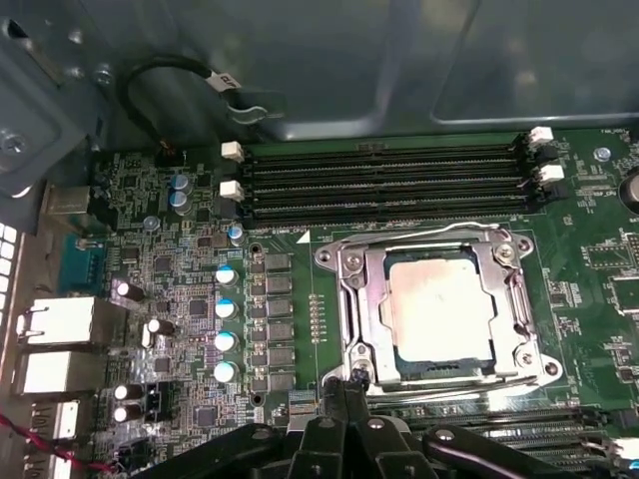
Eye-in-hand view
- The spot at (x=217, y=83) to the spot at (x=97, y=451), how far?
Options: 160 mm | 109 mm | 74 mm | 50 mm
- 160 mm
- What's the camera depth reading for the spot at (x=522, y=106)?
Options: 313 mm | 193 mm
- 193 mm
- please estimate depth for the spot at (x=85, y=323)
Options: 612 mm | 301 mm | 148 mm | 73 mm
- 148 mm
- i need the depth for the spot at (x=323, y=324)
Options: 341 mm | 177 mm
- 177 mm
- Camera-to-spot at (x=97, y=451) range?
Options: 82 mm | 160 mm | 224 mm | 114 mm
- 160 mm
